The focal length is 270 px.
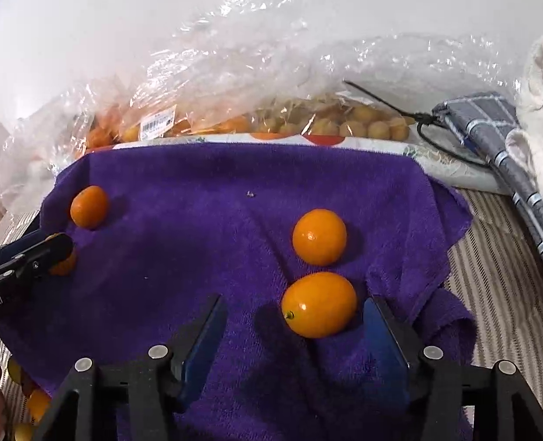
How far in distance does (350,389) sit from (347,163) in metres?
0.141

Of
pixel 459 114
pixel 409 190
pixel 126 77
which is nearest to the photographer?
pixel 409 190

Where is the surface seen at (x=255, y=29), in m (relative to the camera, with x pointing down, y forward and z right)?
(-0.199, 0.229, -0.022)

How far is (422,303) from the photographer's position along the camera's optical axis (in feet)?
0.332

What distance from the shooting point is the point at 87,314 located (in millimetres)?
146

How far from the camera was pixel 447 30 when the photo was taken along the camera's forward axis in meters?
0.175

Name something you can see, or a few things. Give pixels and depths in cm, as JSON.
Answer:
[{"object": "oval kumquat", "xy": [318, 304], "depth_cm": 11.1}]

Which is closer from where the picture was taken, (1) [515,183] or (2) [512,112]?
(1) [515,183]

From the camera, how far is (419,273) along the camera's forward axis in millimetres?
113

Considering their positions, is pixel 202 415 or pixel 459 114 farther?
pixel 459 114

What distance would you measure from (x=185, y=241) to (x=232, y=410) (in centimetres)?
11.5

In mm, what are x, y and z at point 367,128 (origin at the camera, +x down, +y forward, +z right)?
(-89, 236, 90)

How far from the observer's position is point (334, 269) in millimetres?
149

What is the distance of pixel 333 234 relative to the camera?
0.140 metres

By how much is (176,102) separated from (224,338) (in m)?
0.264

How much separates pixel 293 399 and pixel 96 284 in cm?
15.4

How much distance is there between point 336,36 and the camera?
0.204 m

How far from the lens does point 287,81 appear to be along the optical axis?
9.43 inches
